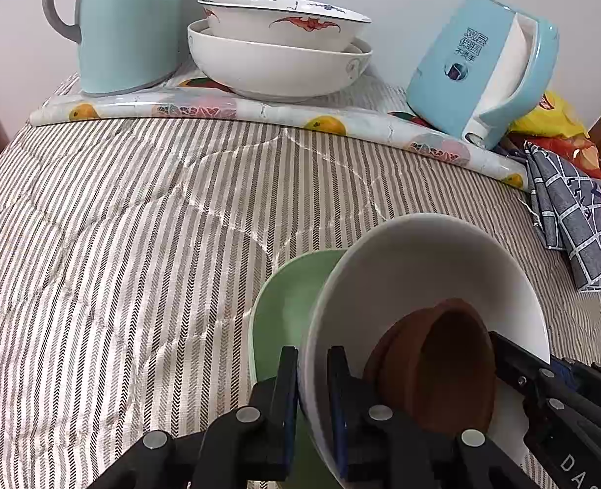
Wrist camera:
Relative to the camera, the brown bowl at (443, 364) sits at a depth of 11.7 centimeters.
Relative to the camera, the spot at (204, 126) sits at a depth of 25.6 centimeters.
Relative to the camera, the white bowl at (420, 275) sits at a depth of 13.3 centimeters.
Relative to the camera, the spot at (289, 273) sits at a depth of 14.6 centimeters.
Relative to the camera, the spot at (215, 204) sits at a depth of 21.0 centimeters.
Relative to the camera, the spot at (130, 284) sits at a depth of 16.5 centimeters.
